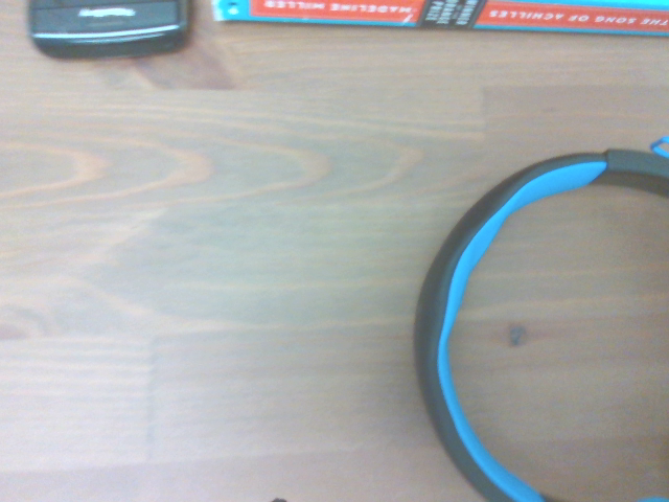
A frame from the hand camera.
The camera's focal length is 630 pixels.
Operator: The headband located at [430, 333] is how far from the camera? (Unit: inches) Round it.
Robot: 9 inches
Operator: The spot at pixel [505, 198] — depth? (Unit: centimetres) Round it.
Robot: 22 centimetres
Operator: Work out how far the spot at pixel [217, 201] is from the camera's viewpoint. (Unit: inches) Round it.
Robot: 10 inches
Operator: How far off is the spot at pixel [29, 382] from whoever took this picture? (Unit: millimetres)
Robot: 231 millimetres
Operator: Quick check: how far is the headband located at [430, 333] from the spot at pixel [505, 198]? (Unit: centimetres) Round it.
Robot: 5 centimetres
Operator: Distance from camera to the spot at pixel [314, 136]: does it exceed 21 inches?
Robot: nope
